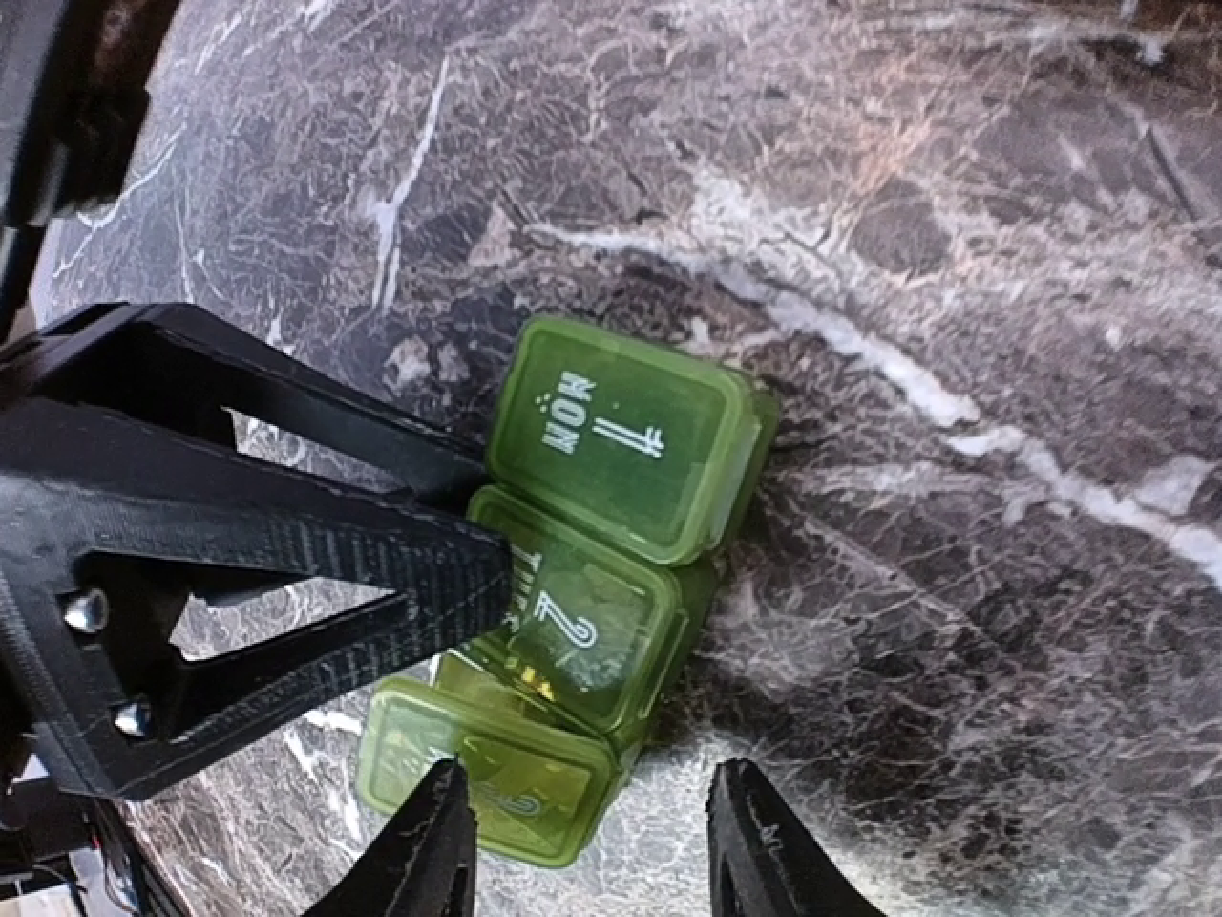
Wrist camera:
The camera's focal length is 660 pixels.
Operator: Teleop here, how wide is the green pill box at (638, 440) so I can set the jaws? Report lengths in cm.
Robot: Roughly 2.9cm.
Operator: I'm curious how long the green pill box at (638, 440) is. Report lengths in cm.
Robot: 4.3cm end to end.
Operator: Where along the depth axis is the green pill box at (638, 440), counting from the camera? Report lengths in cm.
Robot: Somewhere near 9.4cm.
